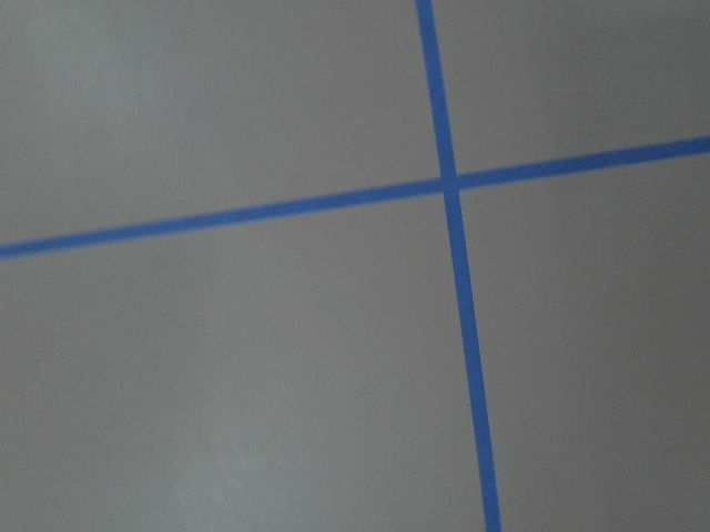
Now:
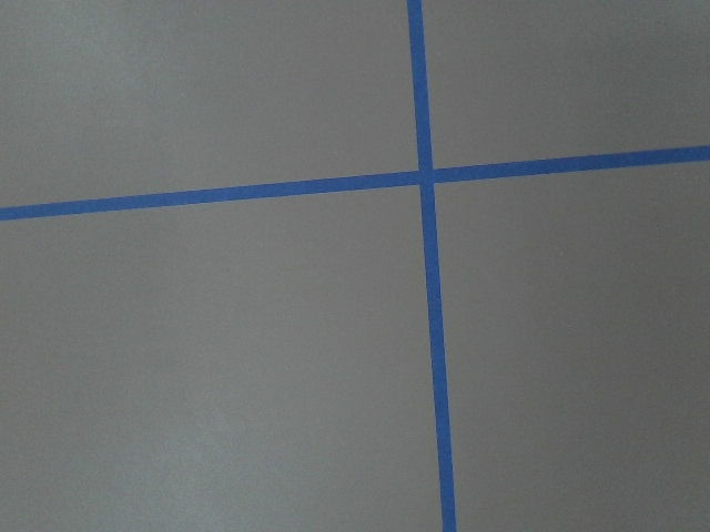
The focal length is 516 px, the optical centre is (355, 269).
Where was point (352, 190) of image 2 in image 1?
[371, 203]
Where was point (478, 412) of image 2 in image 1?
[523, 432]
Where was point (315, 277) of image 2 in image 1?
[338, 298]
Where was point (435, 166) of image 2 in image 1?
[458, 172]
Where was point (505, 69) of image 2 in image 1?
[526, 62]
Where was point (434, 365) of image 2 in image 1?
[472, 384]
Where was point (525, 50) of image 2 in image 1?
[546, 40]
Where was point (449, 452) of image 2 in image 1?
[495, 477]
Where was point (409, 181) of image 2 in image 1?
[432, 189]
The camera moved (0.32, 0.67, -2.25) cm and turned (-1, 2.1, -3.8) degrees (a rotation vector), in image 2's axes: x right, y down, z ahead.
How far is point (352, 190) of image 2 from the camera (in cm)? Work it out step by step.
Same point in image 1: (371, 203)
Lens distortion: small
Without the rotation = (371, 203) rotated by (1, -2.1, 3.8) degrees = (357, 194)
Parallax in x = 357 - 352 = 5 px, too small to triangulate
Depth by eye ≈ 37.5 cm
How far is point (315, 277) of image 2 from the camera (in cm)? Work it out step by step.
Same point in image 1: (338, 298)
Lens distortion: small
Without the rotation = (338, 298) rotated by (1, -2.1, 3.8) degrees = (317, 287)
Parallax in y = 287 - 277 = 10 px
Pixels from centre = 287 - 269 = 18 px
Depth = (focal length * move down - pixels from centre * move ahead) / parallax = (516 * 0.67 - 18 * (-2.25)) / 10 = (345.72 - (-40.5)) / 10 = 386.22 / 10 = 38.6 cm
